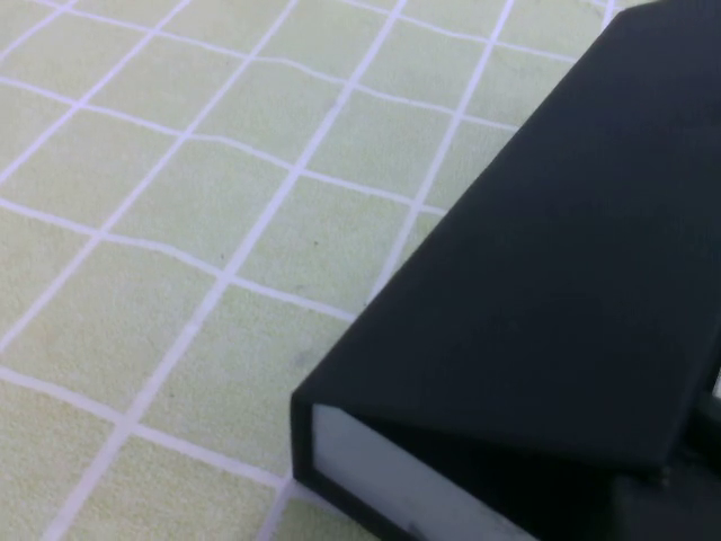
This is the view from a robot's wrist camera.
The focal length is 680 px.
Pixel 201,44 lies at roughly 251mm from the camera.
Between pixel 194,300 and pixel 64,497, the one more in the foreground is pixel 64,497.
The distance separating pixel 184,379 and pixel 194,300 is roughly 24mm.
